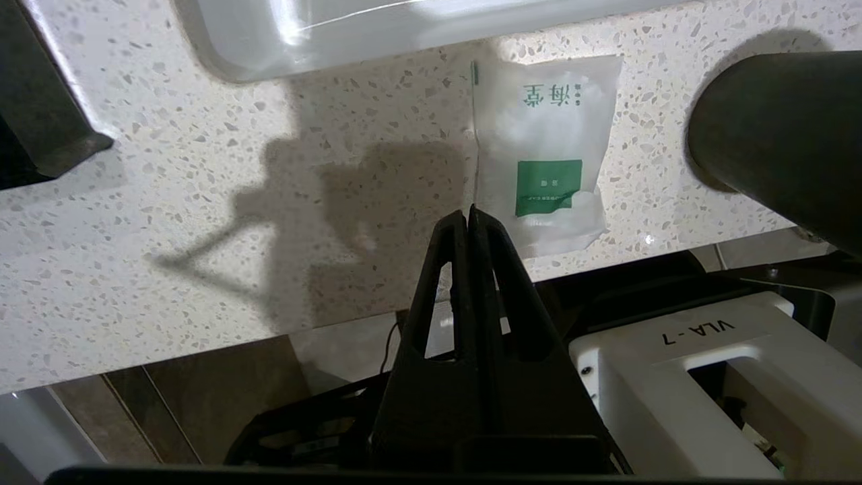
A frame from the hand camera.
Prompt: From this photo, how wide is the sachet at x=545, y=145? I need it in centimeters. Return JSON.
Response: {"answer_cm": 5.7}

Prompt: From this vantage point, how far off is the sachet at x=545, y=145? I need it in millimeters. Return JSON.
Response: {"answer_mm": 192}

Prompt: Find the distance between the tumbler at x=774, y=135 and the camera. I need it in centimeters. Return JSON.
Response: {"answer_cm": 16.4}

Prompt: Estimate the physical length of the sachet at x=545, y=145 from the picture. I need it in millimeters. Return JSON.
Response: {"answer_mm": 92}

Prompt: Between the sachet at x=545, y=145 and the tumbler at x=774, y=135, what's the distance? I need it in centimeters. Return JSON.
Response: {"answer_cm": 8.5}

